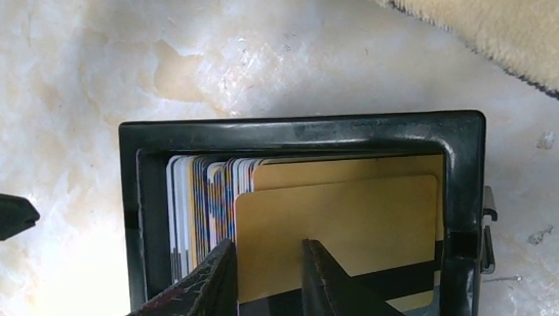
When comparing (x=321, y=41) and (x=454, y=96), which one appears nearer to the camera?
(x=454, y=96)

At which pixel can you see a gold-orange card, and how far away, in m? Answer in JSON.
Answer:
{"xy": [342, 235], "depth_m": 0.140}

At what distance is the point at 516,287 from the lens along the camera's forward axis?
18.2 cm

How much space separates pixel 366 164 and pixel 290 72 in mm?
89

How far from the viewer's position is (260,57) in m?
0.22

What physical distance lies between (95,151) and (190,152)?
0.14 m

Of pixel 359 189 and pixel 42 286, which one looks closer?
pixel 359 189

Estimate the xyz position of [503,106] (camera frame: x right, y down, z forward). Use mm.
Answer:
(91, -21, 180)

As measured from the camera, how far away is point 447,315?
0.14 m

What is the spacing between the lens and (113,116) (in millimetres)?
261

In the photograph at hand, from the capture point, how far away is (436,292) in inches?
5.66

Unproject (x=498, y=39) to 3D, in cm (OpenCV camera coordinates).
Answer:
(4.7, -2.5, 9.6)

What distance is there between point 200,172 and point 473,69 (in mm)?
118

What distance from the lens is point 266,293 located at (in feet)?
0.45

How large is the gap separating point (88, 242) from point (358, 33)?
20.6cm

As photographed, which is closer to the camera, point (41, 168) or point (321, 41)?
point (321, 41)

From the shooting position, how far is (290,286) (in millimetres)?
140

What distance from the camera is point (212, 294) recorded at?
0.316ft
